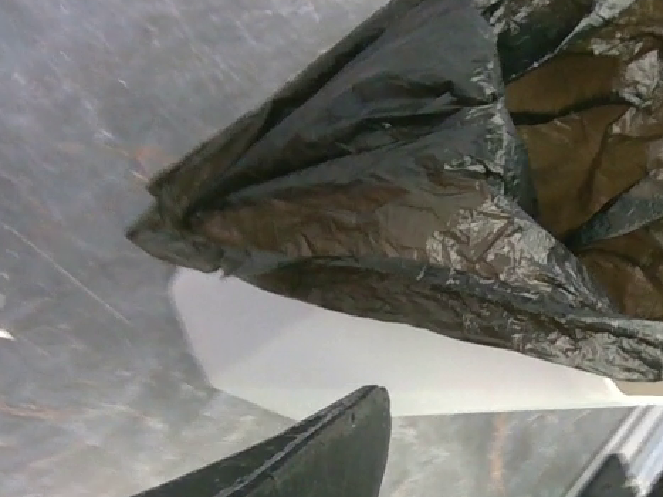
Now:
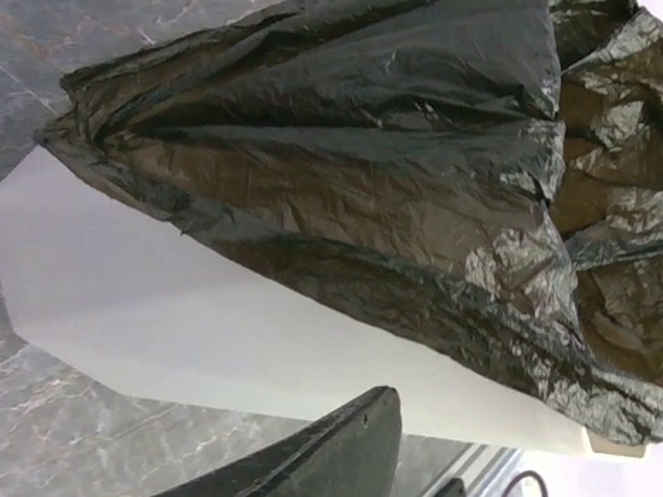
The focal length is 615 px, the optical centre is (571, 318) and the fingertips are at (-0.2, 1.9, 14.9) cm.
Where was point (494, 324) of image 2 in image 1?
[461, 293]
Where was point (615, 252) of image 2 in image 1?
out of view
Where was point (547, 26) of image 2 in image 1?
[473, 19]
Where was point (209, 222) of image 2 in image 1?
[237, 264]
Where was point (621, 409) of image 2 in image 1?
[619, 348]
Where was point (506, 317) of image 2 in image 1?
[468, 285]
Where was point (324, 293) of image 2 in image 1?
[326, 299]
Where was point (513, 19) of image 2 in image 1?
[439, 25]
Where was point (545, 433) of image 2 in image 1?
[577, 386]
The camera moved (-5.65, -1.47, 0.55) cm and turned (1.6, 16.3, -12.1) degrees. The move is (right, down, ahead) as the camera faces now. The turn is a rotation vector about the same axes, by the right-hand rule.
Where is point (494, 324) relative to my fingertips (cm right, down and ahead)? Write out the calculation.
In image 1: (461, 293)
Lens distortion: small
Corrected for the turn = (461, 293) rotated by (-1.6, -16.3, 12.1) degrees = (274, 264)
Disparity in x = 274 - 494 = -220 px
Pixels from centre = 274 - 571 = -297 px
Depth = (focal length * move right - pixels from centre * move ahead) / disparity = (615 * (-5.65) - (-297) * 0.55) / (-220) = (-3474.75 - (-163.35)) / (-220) = -3311.4 / (-220) = 15.1 cm
Right of the camera = (x - centre x) * depth / focal length = (494 - 571) * 15.1 / 615 = -1.9 cm
Down from the camera = (y - centre y) * depth / focal length = (324 - 318) * 15.1 / 615 = 0.1 cm
From the fingertips = (right, down, depth) - fingertips = (-1.9, 0.1, 15.1) - (-0.2, 1.9, 14.9) = (-1.7, -1.8, 0.2) cm
Between the fingers? maybe
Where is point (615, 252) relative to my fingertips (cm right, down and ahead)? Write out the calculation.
In image 1: out of view, so can't triangulate
Depth ~ 33.0 cm
Right of the camera = (x - centre x) * depth / focal length = (615 - 571) * 33.0 / 615 = 2.4 cm
Down from the camera = (y - centre y) * depth / focal length = (252 - 318) * 33.0 / 615 = -3.5 cm
From the fingertips = (right, down, depth) - fingertips = (2.4, -3.5, 33.0) - (-0.2, 1.9, 14.9) = (2.6, -5.4, 18.1) cm
Between the fingers? no
